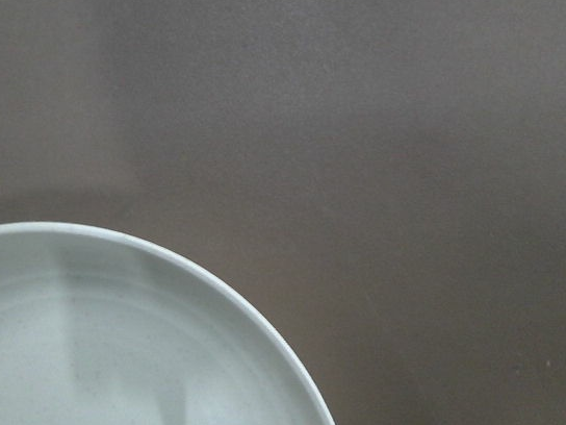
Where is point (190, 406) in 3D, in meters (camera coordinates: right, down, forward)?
(-0.033, 0.071, 0.175)

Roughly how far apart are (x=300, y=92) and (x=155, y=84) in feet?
0.176

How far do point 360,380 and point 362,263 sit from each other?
43mm

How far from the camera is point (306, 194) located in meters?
0.176

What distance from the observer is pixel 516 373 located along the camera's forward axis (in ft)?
0.574

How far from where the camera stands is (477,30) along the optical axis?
17.4 centimetres

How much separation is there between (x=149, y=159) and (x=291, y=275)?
2.68 inches

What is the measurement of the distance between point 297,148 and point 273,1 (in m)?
0.055

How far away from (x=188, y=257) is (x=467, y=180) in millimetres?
106

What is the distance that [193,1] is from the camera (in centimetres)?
17.7

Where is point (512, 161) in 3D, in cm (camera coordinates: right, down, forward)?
(8.2, -1.8, 17.4)

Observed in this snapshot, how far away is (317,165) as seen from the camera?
0.176m

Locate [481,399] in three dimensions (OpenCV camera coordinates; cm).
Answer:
(7.2, 6.8, 17.5)

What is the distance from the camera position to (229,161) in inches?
6.97

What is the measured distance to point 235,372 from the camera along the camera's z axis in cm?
17.2

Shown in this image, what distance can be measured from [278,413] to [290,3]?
0.478 ft

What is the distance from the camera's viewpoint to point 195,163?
17.7 centimetres

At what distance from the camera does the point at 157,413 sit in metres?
0.175
